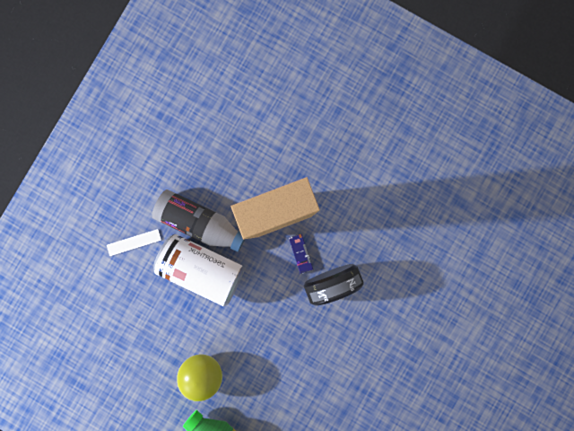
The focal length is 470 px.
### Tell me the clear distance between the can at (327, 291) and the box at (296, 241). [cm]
1.0 cm

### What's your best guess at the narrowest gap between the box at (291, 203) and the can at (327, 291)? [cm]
8.8 cm

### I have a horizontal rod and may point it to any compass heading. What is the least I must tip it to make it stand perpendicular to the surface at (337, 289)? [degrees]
89°

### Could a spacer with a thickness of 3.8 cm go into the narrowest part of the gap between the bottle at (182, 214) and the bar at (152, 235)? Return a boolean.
false

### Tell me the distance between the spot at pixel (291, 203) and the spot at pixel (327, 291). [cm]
19.0 cm

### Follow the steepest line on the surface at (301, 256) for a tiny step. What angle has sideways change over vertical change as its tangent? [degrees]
90°

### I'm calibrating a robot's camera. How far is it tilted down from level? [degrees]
88°

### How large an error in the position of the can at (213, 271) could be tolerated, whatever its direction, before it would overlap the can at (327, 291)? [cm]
9.2 cm

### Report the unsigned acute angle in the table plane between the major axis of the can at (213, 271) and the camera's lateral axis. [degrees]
25°

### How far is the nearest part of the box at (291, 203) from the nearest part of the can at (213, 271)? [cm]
4.7 cm

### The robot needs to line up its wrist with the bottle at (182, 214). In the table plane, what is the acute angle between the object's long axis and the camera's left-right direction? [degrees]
25°

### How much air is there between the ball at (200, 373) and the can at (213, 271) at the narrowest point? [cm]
7.9 cm

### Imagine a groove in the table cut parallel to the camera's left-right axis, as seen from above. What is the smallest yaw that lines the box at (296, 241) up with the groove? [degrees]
72°

